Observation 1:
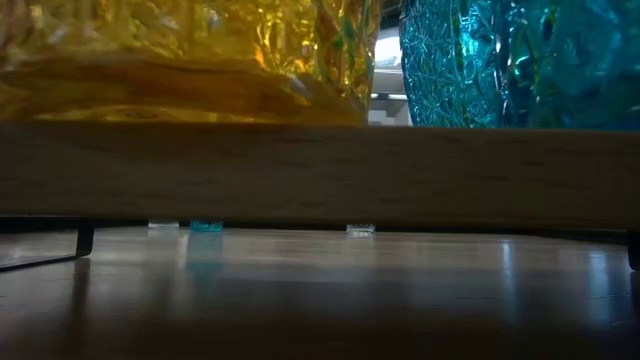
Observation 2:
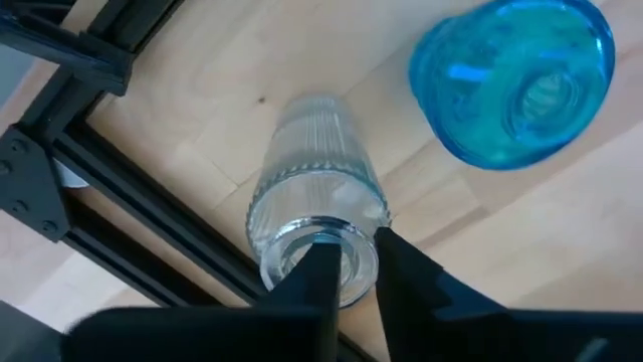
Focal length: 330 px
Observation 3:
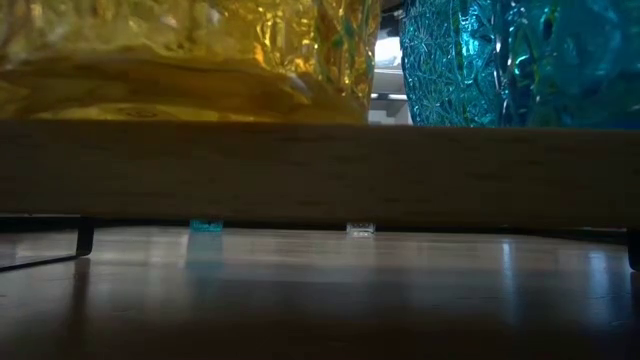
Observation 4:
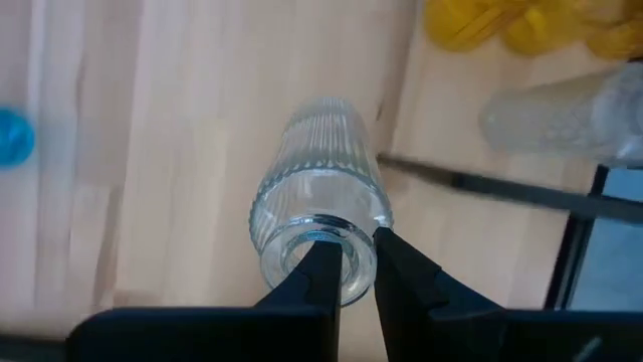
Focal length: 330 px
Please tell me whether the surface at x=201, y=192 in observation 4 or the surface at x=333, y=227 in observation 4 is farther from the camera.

the surface at x=201, y=192 in observation 4

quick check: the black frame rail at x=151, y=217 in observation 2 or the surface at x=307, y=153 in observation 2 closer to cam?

the surface at x=307, y=153 in observation 2

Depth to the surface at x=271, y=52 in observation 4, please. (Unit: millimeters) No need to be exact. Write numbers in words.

three hundred fourteen millimetres

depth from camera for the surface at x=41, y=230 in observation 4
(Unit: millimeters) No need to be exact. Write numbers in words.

three hundred twenty-one millimetres

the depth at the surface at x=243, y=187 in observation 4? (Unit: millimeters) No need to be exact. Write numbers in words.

three hundred twenty-nine millimetres

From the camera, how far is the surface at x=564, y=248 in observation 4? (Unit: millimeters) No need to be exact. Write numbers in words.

three hundred sixty-five millimetres

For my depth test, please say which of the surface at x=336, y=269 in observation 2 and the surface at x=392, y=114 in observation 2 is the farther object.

the surface at x=392, y=114 in observation 2

